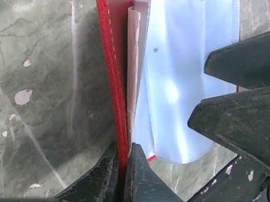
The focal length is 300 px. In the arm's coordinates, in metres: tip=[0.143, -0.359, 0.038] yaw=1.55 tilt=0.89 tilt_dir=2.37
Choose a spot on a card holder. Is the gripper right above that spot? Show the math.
Card holder: pixel (172, 67)
Spot straight below the gripper: (108, 137)
Gap right in the picture ≈ 0.032 m
Gap up in the picture ≈ 0.039 m
Picture right, in the arm's axes = (cos(yaw), sin(yaw)) = (cos(1.55), sin(1.55)) = (0.021, 1.000)
Picture up, in the arm's axes = (-sin(yaw), cos(yaw)) = (-1.000, 0.021)
Move = gap right × picture right + gap up × picture up = 0.032 × (0.021, 1.000) + 0.039 × (-1.000, 0.021) = (-0.038, 0.033) m
New position = tip + move = (0.143, -0.359) + (-0.038, 0.033) = (0.105, -0.326) m
Distance to move = √((-0.038)² + 0.033²) = 0.050 m
Lined up (within 0.02 m)? 0.050 ≥ 0.02, so no
